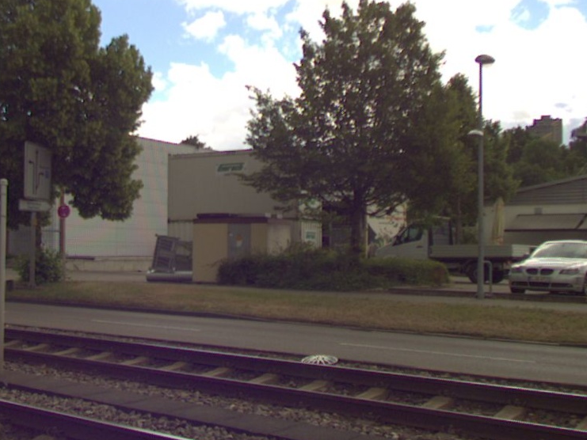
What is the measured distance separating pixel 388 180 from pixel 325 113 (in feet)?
9.06

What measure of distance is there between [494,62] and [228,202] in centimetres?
1402

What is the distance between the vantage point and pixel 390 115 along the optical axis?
76.4ft

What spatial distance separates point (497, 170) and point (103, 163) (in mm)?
23703

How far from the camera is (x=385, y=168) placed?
2256 cm

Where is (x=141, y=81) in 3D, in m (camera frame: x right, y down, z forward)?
(-5.15, -4.56, 26.17)

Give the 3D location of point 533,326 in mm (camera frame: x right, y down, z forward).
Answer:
(4496, 1980, 16013)

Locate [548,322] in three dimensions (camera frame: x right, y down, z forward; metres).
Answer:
(4.88, 1.95, 16.43)

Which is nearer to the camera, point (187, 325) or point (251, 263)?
point (187, 325)

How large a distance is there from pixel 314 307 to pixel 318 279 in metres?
5.36

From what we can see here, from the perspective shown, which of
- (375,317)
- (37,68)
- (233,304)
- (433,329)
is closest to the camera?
(433,329)

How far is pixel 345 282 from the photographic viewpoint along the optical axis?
78.2ft

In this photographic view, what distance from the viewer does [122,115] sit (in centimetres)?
2584

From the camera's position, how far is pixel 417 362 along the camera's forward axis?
11.2 meters

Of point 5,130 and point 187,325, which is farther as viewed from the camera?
point 5,130

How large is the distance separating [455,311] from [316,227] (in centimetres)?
1519

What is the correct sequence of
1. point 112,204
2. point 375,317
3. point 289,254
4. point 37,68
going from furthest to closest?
point 289,254, point 112,204, point 37,68, point 375,317

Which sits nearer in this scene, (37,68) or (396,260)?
(37,68)

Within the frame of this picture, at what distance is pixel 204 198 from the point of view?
32.8 meters

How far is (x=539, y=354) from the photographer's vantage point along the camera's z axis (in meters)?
13.3

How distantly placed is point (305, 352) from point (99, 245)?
44.6 m

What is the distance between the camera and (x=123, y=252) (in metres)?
56.6

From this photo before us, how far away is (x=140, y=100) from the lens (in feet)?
83.9
